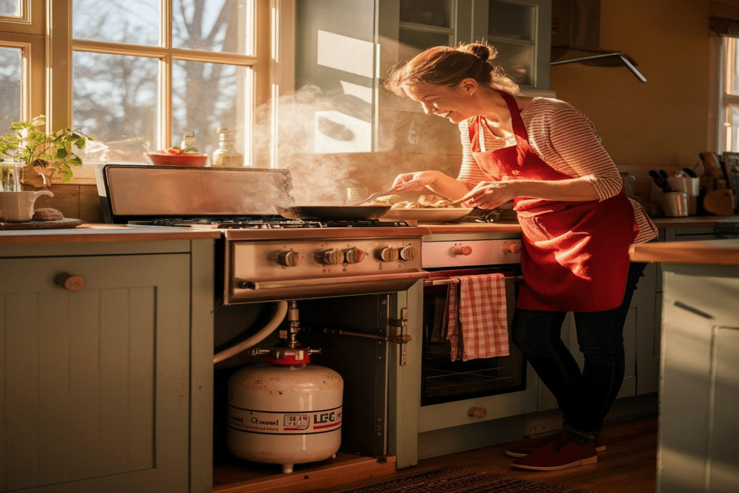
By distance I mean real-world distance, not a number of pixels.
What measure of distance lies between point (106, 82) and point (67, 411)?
1451mm

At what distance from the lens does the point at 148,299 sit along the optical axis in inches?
83.7

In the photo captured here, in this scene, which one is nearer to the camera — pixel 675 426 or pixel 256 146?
pixel 675 426

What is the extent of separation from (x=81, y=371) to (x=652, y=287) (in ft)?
7.52

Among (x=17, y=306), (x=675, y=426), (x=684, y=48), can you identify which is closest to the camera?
(x=675, y=426)

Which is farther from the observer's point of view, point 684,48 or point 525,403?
point 684,48

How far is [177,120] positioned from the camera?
322 centimetres

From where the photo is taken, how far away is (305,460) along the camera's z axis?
2518mm

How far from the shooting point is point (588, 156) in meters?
2.56

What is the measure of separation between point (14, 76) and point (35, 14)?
0.22m

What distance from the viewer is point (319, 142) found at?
3367 mm

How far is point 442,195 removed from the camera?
2973mm

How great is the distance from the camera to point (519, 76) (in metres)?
3.61

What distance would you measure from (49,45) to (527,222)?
169cm

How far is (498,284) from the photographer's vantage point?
2828 millimetres

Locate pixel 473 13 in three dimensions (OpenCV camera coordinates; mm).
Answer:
(407, -910, 3379)

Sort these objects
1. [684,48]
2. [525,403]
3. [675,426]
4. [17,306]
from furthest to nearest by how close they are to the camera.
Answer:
[684,48] > [525,403] > [17,306] > [675,426]

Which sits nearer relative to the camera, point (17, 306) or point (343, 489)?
point (17, 306)

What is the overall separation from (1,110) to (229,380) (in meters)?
1.20

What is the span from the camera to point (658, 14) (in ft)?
15.5

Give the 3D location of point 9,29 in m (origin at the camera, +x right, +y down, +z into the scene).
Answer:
(-1.18, -0.71, 2.83)

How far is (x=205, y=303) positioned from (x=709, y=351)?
4.06 feet

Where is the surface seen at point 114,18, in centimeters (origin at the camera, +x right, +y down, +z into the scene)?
(-91, -81, 308)
